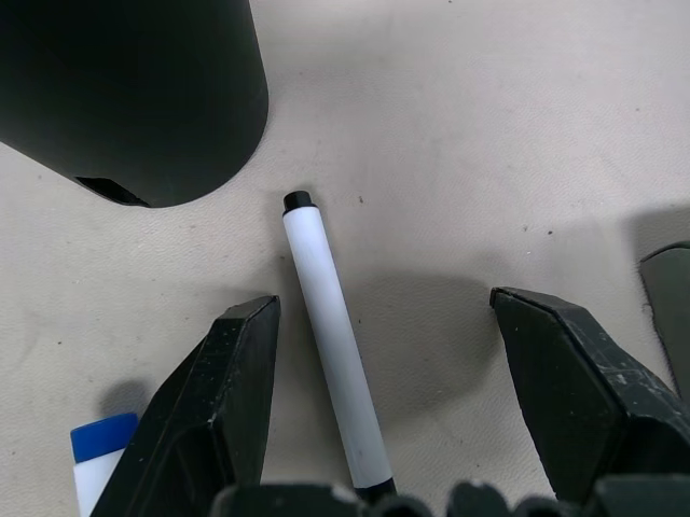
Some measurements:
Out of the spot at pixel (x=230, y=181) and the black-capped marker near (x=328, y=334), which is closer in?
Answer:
The black-capped marker near (x=328, y=334).
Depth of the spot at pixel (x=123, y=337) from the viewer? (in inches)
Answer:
4.3 in.
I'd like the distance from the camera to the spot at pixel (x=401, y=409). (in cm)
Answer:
10.3 cm.
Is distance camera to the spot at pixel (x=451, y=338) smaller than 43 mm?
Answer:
No.
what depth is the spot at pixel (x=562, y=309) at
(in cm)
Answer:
7.8 cm.
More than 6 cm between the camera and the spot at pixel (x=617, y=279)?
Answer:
Yes.
